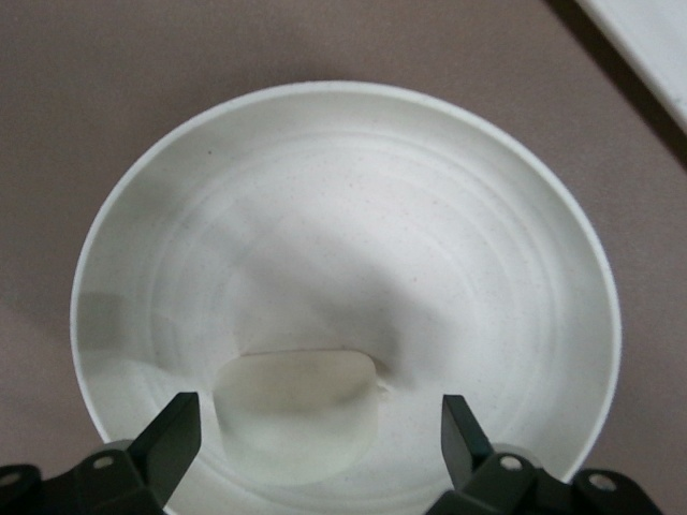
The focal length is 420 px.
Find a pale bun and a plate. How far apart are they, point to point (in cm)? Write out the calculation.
Pale bun: at (298, 413), depth: about 15.7 cm
Plate: at (353, 204), depth: about 15.7 cm
Difference in the image plane: about 8.2 cm
Depth difference = 15.7 - 15.7 = 0.0 cm
Total distance = sqrt(difference in the image plane^2 + depth difference^2) = sqrt(8.2^2 + 0.0^2) = 8.2 cm
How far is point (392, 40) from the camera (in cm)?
14.3
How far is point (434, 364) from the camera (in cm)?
17.4
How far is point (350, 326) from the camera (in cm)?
17.4
